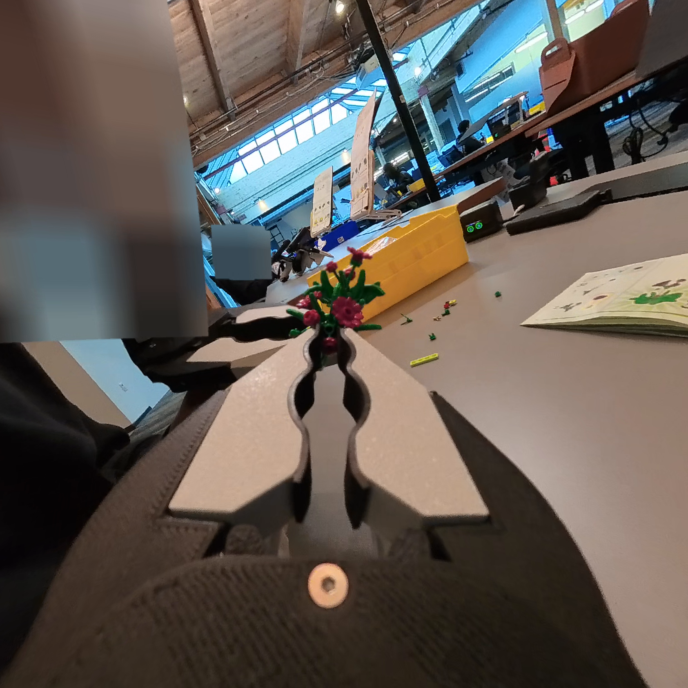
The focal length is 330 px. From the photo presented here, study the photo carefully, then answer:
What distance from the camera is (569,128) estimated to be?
2.042 meters

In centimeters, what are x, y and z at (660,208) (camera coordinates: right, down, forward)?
(38.0, -16.0, 42.6)

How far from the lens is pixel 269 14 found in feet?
14.104

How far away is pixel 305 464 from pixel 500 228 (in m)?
0.758

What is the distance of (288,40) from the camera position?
4986mm

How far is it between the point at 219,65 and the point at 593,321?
546.8 centimetres

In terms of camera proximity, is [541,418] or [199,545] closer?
[199,545]

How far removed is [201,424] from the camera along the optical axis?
81 millimetres

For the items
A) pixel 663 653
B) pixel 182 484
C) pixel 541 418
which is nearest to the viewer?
pixel 182 484

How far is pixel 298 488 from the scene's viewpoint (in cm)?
6.9

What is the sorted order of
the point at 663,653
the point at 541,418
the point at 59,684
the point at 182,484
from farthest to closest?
the point at 541,418
the point at 663,653
the point at 182,484
the point at 59,684

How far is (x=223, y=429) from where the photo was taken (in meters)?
0.080

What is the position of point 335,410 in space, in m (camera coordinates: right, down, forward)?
(-0.012, 0.079, 0.373)

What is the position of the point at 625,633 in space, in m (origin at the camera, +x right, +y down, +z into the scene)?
(0.102, 0.107, 0.120)

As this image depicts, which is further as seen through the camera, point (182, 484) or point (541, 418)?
point (541, 418)

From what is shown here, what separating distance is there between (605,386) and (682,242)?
22.4 centimetres

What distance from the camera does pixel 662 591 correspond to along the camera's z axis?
0.414ft

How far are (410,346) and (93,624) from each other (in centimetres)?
40.2

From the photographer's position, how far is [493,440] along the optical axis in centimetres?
22.7

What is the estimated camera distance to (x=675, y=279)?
0.267 metres

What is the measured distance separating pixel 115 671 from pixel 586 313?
0.347 metres

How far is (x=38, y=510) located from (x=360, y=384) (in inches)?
10.70
